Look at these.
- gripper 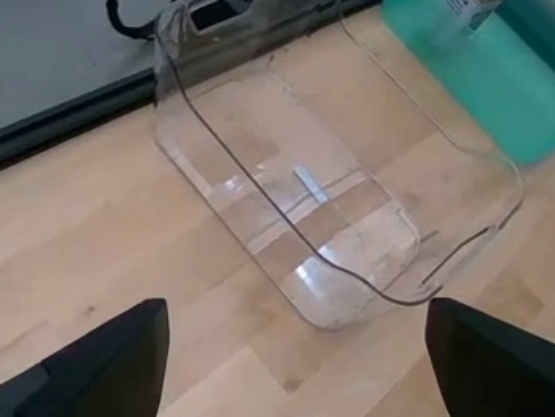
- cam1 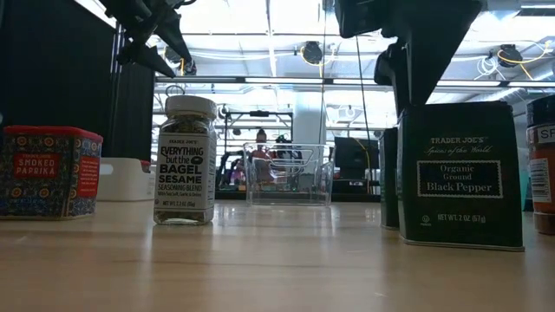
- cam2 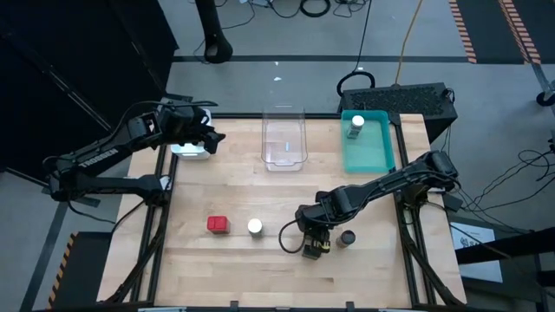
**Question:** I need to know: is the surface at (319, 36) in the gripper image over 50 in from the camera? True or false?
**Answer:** False

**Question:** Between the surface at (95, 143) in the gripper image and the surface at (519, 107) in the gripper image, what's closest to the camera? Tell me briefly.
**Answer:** It looks like the surface at (95, 143) in the gripper image is nearer.

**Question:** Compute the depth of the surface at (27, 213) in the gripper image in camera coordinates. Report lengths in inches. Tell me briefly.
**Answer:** I'd estimate 13.9 in.

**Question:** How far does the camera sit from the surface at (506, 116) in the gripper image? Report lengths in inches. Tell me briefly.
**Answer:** Somewhere near 21.3 in.

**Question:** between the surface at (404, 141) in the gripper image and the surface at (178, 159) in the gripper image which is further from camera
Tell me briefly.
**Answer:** Probably the surface at (404, 141) in the gripper image.

